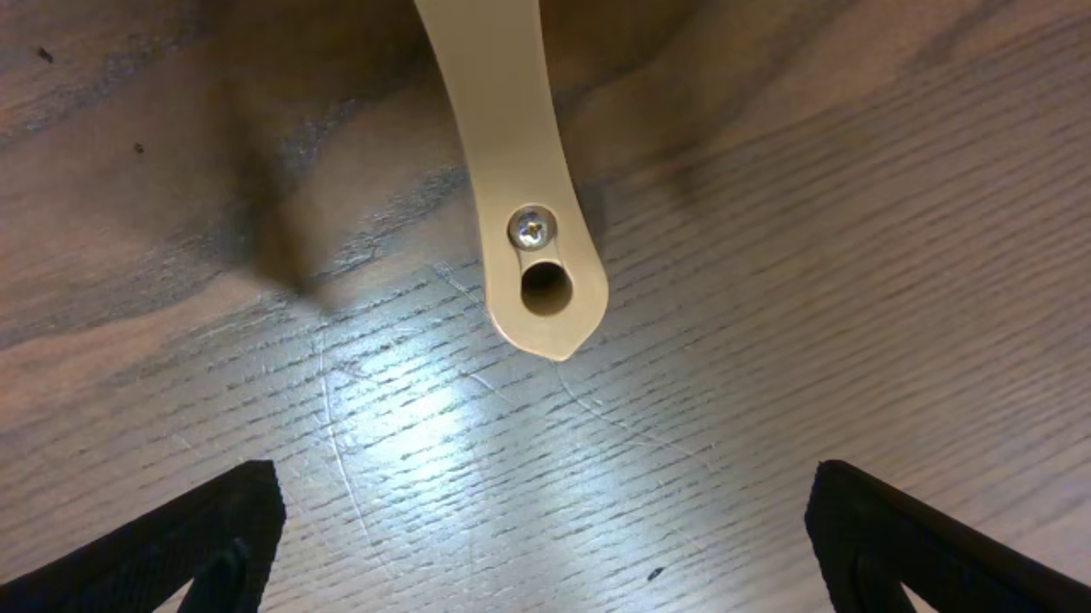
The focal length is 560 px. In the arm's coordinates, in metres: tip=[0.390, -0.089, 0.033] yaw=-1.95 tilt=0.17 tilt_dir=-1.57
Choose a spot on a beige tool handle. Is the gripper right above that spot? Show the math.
Beige tool handle: at (548, 292)
Where the gripper would land: (512, 383)
Error right in the picture ≈ 0.006 m
Error up in the picture ≈ 0.028 m
Picture right, in the arm's axes = (cos(yaw), sin(yaw)) = (cos(-1.95), sin(-1.95)) = (-0.370, -0.929)
Picture up, in the arm's axes = (-sin(yaw), cos(yaw)) = (0.929, -0.370)
Move = error right * picture right + error up * picture up = 0.006 * (-0.370, -0.929) + 0.028 * (0.929, -0.370) = (0.024, -0.016) m
Goal = tip + move = (0.390, -0.089) + (0.024, -0.016) = (0.414, -0.105) m
Distance to move = sqrt(0.024^2 + (-0.016)^2) = 0.029 m
Lined up (within 0.02 m)? 0.029 >= 0.02, so no
